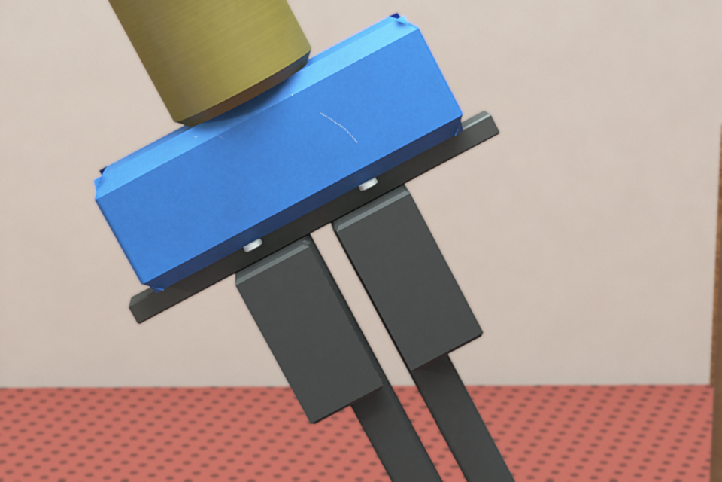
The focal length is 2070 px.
point (653, 324) depth from viewpoint ... 320 cm.
point (190, 129) z-depth ... 53 cm.
point (287, 37) distance from lens ... 53 cm.
point (61, 62)–point (190, 129) distance ... 259 cm.
camera range to point (150, 91) ... 310 cm.
point (112, 378) z distance from camera ... 324 cm.
